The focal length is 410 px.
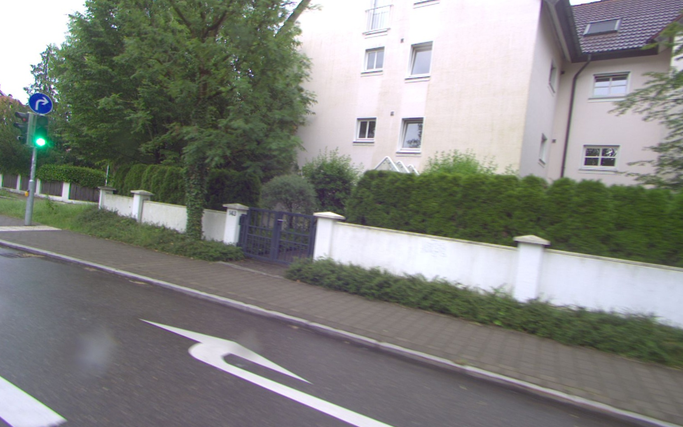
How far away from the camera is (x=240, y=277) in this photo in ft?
25.6

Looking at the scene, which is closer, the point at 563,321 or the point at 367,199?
the point at 563,321

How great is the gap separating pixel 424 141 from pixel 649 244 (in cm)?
880

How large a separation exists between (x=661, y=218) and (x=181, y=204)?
10868mm

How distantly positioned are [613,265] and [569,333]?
1.42 meters

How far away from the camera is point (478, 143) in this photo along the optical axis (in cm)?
1363

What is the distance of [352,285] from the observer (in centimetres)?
739

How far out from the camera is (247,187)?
1057 cm

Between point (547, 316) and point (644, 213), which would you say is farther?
point (644, 213)

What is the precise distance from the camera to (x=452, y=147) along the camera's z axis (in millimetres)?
14089

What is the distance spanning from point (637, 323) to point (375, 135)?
11251mm

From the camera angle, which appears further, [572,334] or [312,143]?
[312,143]

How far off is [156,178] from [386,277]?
823cm

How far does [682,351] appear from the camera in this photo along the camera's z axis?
545 centimetres

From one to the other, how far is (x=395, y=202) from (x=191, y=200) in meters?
4.96

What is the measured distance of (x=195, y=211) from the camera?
987 cm

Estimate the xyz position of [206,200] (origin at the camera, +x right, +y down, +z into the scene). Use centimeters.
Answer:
(-365, -34, 1082)

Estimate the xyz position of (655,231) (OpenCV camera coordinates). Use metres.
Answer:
(4.92, 0.27, 6.62)

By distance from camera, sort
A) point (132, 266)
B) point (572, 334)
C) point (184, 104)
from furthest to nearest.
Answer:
1. point (184, 104)
2. point (132, 266)
3. point (572, 334)

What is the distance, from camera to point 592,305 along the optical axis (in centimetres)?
658

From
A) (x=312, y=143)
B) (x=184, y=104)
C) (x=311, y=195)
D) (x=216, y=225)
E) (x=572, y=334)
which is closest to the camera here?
(x=572, y=334)

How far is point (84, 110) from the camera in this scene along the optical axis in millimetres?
12877

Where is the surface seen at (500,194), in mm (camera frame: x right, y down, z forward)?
(2921, -328, 7628)
